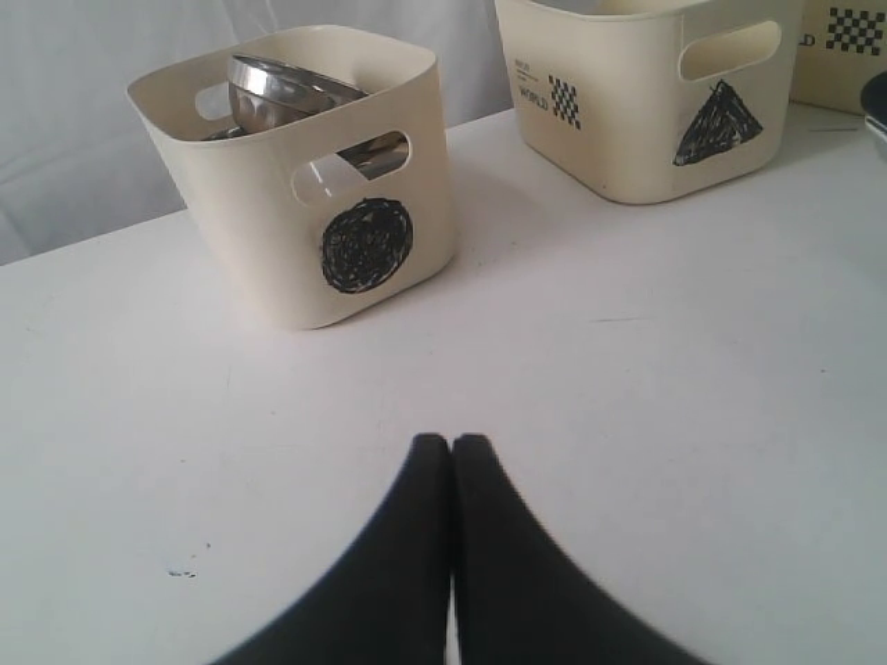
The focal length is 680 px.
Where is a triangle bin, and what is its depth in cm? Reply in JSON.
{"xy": [652, 83], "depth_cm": 45.7}
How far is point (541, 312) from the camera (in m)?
0.435
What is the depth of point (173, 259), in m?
0.594
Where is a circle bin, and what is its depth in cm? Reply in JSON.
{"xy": [308, 172], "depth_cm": 42.6}
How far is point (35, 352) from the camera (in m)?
0.503
